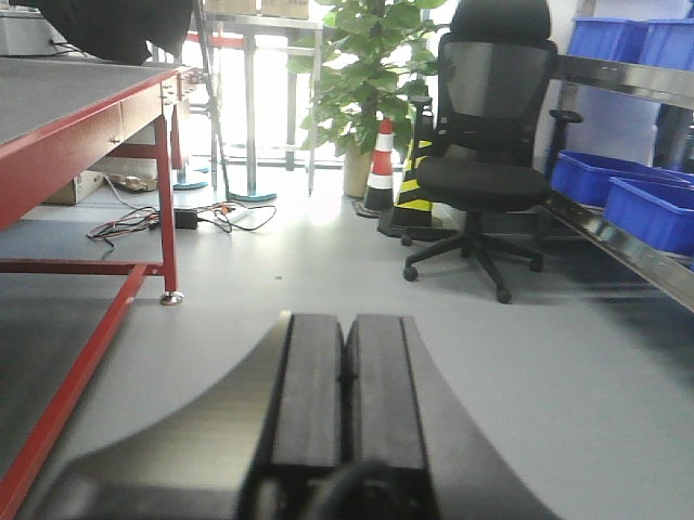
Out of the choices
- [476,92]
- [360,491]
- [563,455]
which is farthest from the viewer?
[476,92]

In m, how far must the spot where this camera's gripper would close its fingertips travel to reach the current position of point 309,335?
0.019

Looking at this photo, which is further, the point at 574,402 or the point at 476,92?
the point at 476,92

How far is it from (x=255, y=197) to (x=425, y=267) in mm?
1106

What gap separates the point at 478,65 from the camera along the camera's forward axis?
2.255 meters

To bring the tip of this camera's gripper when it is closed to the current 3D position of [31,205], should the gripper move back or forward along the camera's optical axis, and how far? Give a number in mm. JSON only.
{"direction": "forward", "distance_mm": 671}

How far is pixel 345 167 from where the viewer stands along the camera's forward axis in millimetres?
3099

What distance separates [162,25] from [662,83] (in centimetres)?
168.2

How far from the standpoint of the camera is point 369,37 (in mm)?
2711

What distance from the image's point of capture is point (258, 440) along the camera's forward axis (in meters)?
0.074

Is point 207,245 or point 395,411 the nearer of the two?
point 395,411

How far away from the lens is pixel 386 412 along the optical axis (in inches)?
3.47

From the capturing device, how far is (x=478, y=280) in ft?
7.338

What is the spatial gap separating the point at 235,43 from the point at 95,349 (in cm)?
192.5

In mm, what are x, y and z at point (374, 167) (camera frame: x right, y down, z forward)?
(202, -355, 2833)

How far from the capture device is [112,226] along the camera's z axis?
251.8 centimetres

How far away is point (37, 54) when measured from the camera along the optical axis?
2.042 metres

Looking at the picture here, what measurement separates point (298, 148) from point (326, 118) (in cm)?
32.5

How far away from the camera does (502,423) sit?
1.406 m

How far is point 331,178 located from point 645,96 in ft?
6.804

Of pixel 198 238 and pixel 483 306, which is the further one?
pixel 198 238

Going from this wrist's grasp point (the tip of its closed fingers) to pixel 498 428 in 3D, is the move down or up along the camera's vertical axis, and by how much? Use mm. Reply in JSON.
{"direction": "down", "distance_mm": 468}

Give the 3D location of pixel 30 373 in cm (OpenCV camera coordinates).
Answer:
(-83.5, 38.0, 147.7)

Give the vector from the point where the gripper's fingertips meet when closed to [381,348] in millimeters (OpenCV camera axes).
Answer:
(9, -8, -15)

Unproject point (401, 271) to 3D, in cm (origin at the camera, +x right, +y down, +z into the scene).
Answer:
(27.6, 15.6, 226.9)

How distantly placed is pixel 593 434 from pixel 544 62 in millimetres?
1480

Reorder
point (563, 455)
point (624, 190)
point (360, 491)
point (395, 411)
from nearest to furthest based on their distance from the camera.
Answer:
point (360, 491) → point (395, 411) → point (563, 455) → point (624, 190)
